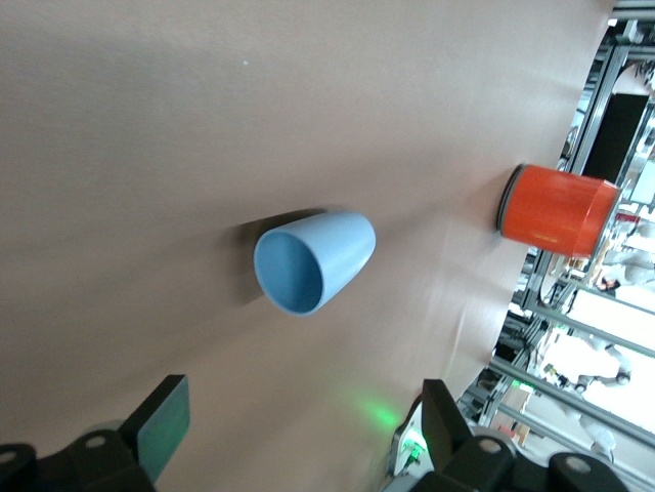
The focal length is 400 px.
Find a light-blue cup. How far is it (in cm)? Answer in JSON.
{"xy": [329, 263], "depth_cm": 31.5}
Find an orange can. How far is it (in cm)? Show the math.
Pixel: (554, 210)
Edge pixels: (545, 249), (567, 173)
Apparent size = sqrt((567 - 545)^2 + (249 - 173)^2) = 79 px
Physical size: about 16.6 cm
Distance = focal length * physical size / apparent size = 400 * 16.6 / 79 = 84.1 cm
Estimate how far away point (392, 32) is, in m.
0.393
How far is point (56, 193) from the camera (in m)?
0.214
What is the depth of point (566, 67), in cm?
94.0
